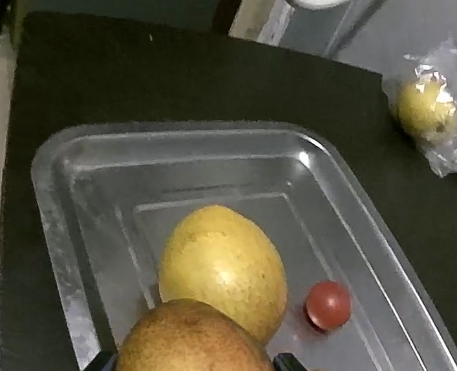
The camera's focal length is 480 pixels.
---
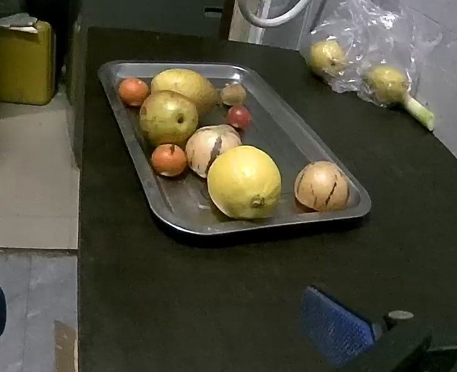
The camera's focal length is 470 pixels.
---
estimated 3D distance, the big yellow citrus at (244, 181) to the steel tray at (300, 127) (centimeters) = 18
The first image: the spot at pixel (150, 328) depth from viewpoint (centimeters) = 13
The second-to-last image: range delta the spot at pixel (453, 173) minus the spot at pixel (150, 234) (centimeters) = 17
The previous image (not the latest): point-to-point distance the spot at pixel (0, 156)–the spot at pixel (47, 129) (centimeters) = 104
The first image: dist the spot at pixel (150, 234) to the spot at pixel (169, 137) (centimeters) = 7
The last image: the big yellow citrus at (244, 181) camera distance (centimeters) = 34
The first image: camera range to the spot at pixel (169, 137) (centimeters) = 28
